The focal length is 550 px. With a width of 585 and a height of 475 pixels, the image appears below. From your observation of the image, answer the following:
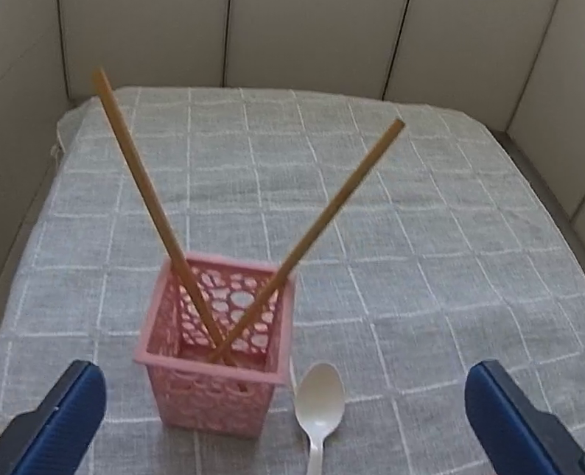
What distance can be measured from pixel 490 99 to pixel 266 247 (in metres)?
0.956

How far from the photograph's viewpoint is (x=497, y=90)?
1.076m

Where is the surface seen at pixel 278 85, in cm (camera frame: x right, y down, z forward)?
(-3.3, -35.8, 102.7)

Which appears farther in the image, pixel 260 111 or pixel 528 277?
pixel 260 111

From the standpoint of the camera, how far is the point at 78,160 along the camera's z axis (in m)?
0.456

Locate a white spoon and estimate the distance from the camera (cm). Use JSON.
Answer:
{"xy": [316, 440], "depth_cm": 27.6}

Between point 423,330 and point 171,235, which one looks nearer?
point 171,235

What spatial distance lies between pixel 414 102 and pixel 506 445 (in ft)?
3.676

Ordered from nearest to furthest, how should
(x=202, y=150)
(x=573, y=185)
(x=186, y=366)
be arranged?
(x=186, y=366), (x=202, y=150), (x=573, y=185)

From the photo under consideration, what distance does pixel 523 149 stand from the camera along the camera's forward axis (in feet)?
3.611

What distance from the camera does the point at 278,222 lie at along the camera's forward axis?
0.433 metres

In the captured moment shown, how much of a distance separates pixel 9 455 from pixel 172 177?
1.369ft

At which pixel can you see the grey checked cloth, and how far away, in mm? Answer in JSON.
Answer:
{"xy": [379, 219], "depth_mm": 459}

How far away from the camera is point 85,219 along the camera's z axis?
39.4 centimetres

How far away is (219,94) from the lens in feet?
1.920

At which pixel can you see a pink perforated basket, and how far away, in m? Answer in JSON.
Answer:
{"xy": [216, 373], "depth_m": 0.206}

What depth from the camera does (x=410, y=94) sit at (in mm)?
1073

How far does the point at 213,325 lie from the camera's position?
10.24 inches

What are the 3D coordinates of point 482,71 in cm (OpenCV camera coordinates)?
(48.5, -42.2, 103.5)

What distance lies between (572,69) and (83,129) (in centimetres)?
102.7
